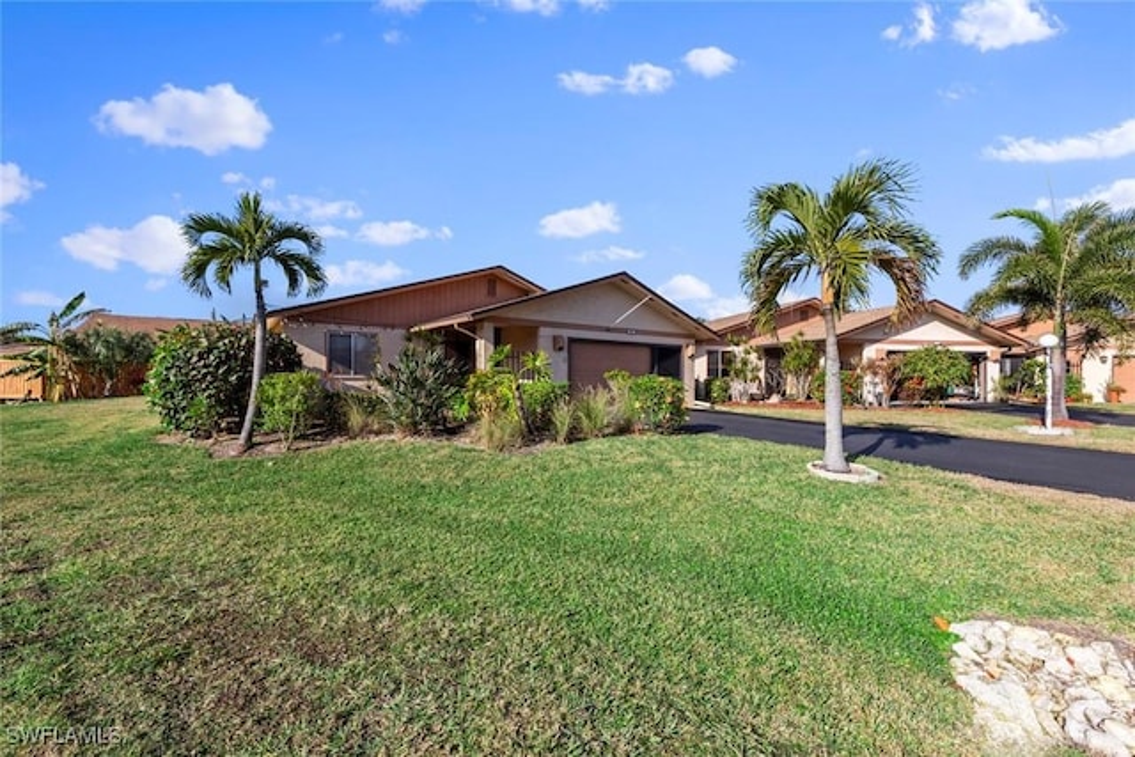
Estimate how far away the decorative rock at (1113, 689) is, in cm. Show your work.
Opposite edges: (1095, 684), (1134, 697)
Real size ≈ 26.2 cm
Size in pixels = √((1134 - 1095)² + (697 - 684)²) = 41 px
Focal length ≈ 580 px
Depth = focal length × real size / size in pixels = 580 × 26.2 / 41 = 370.6 cm
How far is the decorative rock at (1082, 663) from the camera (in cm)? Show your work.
Opposite edges: (1066, 657), (1101, 657)
Real size ≈ 23.5 cm
Size in pixels = 1101 - 1066 = 35 px
Depth = focal length × real size / size in pixels = 580 × 23.5 / 35 = 389.4 cm
